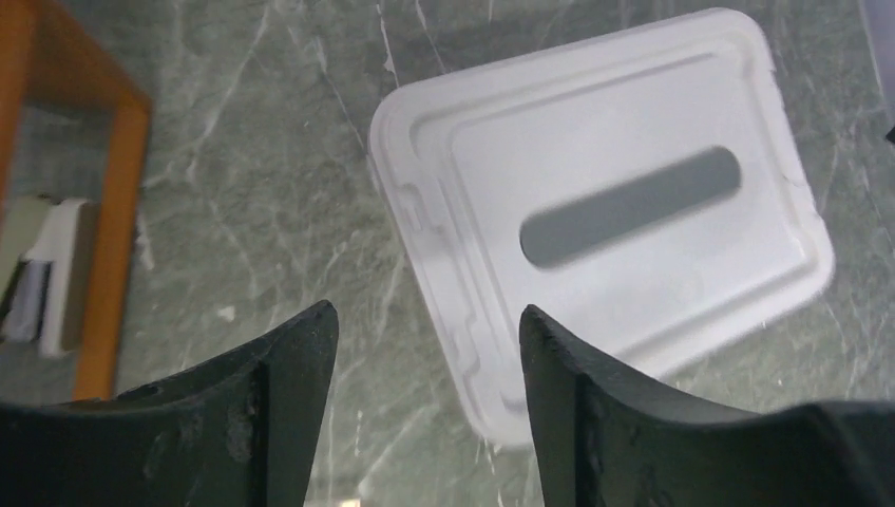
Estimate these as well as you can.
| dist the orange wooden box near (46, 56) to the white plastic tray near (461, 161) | 232 mm |
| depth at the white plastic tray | 252 mm |
